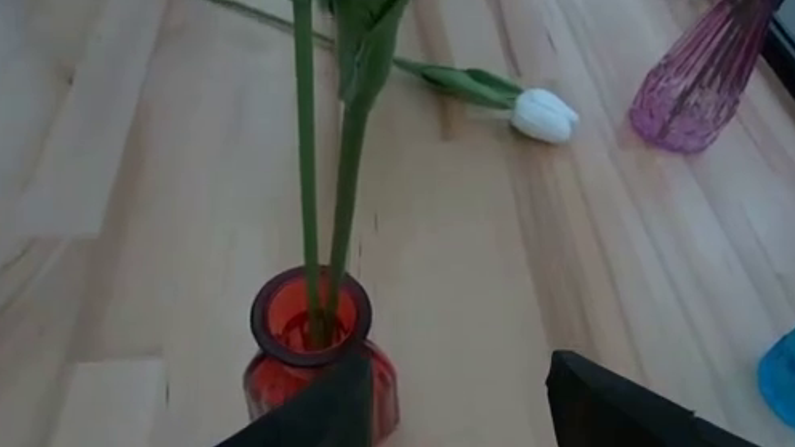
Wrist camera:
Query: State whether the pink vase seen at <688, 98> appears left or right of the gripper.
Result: right
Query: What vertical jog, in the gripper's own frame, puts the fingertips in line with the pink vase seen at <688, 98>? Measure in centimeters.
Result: up: 4.9 centimeters
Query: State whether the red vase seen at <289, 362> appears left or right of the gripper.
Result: left
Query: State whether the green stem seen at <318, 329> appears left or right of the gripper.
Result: left
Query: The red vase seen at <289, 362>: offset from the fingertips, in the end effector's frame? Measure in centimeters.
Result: left: 4.9 centimeters, then down: 2.2 centimeters, then forward: 4.3 centimeters
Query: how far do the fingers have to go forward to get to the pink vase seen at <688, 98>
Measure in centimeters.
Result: 28.7 centimeters
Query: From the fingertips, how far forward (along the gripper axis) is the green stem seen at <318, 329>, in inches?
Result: 2.1 inches
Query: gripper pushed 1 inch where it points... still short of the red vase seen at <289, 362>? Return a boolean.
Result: true
